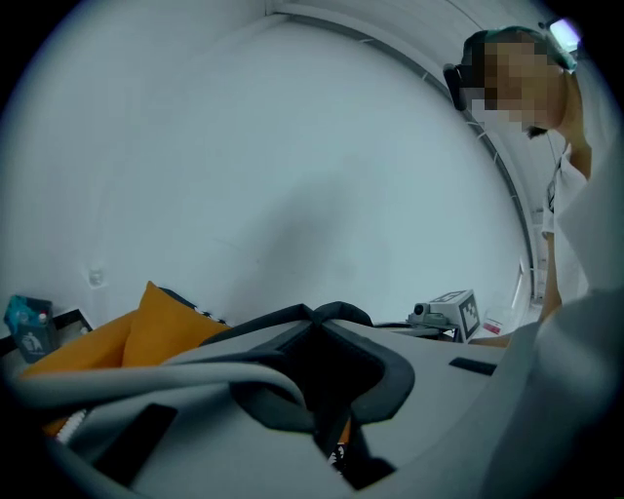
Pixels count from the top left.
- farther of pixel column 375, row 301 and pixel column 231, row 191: pixel column 375, row 301
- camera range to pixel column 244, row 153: 474 millimetres
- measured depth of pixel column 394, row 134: 587 millimetres
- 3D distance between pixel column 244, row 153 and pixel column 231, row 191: 159 millimetres
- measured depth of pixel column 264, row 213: 502 millimetres
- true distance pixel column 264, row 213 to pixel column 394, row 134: 758 millimetres
